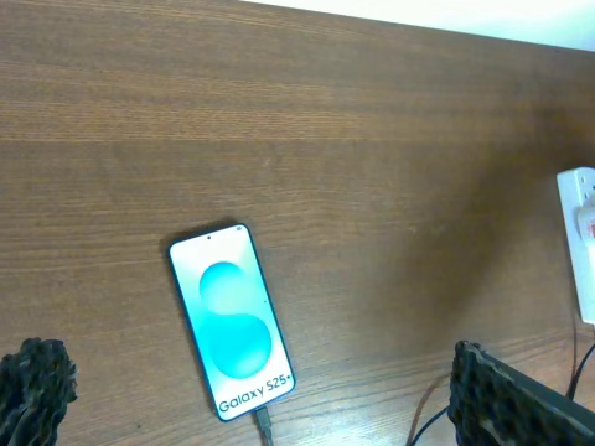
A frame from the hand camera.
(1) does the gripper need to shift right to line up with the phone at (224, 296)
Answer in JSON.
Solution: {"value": false}
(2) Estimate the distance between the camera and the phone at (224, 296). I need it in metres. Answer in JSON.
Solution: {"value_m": 0.350}
